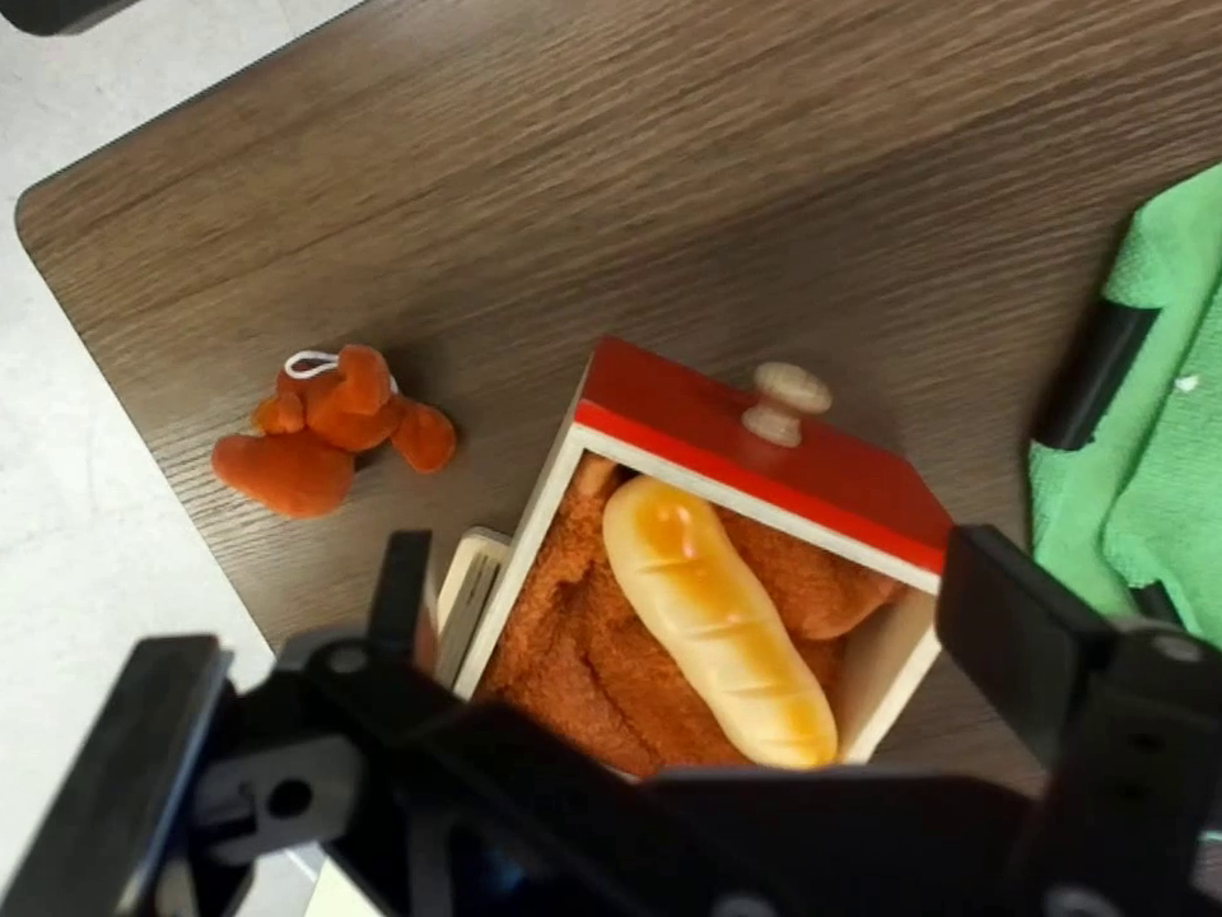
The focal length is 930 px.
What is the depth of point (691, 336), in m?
0.316
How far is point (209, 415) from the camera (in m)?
0.368
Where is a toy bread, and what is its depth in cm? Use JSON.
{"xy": [721, 619], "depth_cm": 24.8}
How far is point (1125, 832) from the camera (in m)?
0.078
